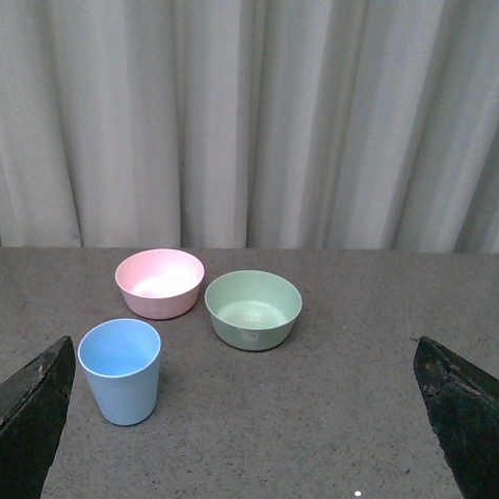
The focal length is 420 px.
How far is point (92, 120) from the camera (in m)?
0.612
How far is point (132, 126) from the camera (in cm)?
60.0
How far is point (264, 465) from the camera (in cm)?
37.1
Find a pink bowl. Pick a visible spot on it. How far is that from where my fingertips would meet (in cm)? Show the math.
Where the fingertips would meet: at (234, 347), depth ≈ 10.0 cm
Pink bowl: at (158, 281), depth ≈ 61.6 cm
Forward = object depth − fingertip depth = 61.6 − 10.0 = 51.6 cm
Right of the fingertips ≈ -7.3 cm
Down from the fingertips ≈ 1.7 cm
Distance = √(forward² + right² + down²) = √(51.6² + (-7.3)² + 1.7²) = 52.1 cm
